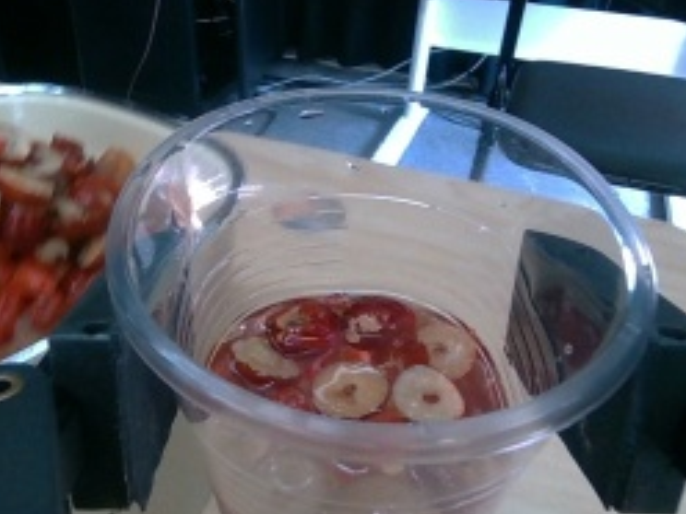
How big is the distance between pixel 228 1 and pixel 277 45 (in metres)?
0.259

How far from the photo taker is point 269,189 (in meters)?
0.130

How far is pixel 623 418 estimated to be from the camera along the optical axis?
0.080 m

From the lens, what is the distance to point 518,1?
81.8 centimetres

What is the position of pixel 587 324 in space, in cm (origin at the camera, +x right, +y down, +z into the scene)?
(3.5, 1.0, 8.9)

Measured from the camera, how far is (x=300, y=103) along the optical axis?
0.118m

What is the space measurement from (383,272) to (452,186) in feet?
0.099

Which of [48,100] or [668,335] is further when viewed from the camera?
[48,100]

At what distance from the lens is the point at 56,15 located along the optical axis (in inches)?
50.83

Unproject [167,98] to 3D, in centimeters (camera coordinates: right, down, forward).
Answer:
(-48.3, -43.7, 160.5)

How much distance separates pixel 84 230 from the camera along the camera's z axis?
0.166 metres

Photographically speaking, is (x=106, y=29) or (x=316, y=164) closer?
(x=316, y=164)

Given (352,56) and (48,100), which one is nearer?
(48,100)

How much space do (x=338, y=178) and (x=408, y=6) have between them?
1.990 meters

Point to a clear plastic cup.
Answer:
(372, 332)

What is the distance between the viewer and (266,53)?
1.855m

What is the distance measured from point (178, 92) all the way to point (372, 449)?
1.681 metres

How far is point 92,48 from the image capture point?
1377 millimetres
